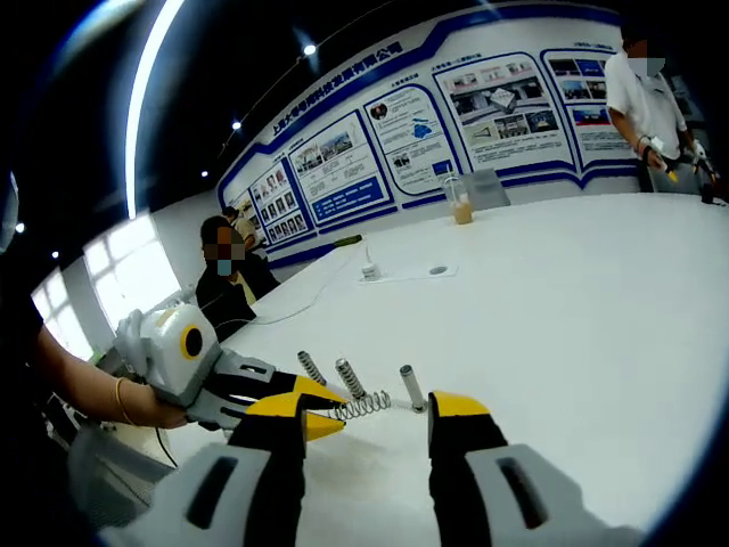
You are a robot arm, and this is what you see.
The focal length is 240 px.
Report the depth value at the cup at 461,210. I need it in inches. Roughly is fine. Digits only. 30
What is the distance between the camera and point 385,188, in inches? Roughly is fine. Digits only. 92
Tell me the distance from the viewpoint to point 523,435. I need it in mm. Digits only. 136
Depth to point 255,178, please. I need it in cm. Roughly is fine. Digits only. 323
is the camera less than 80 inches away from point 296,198 no
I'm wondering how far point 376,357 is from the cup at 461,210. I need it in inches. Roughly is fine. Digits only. 26
